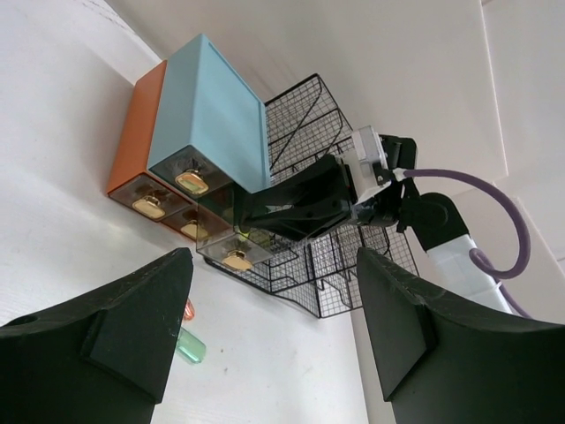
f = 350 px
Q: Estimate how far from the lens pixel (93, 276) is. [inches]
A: 14.9 in
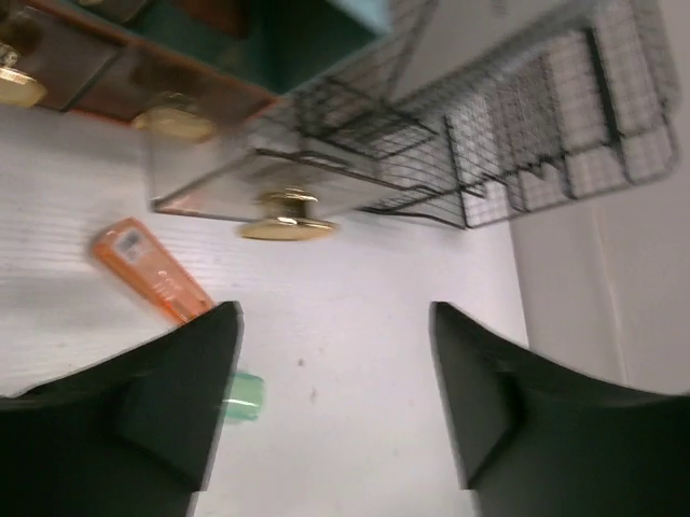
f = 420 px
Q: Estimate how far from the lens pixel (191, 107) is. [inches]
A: 8.6 in
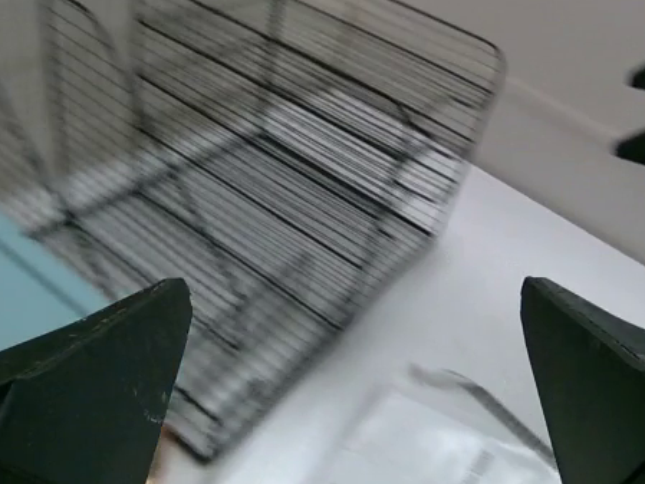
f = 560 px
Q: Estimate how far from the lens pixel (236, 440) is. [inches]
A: 18.1 in
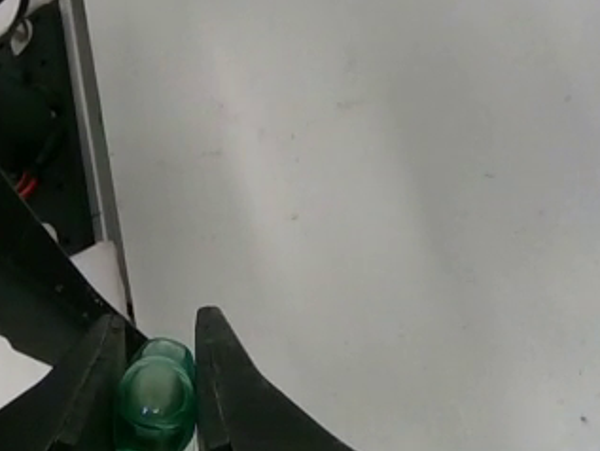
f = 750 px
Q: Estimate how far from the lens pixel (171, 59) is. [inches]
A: 18.4 in
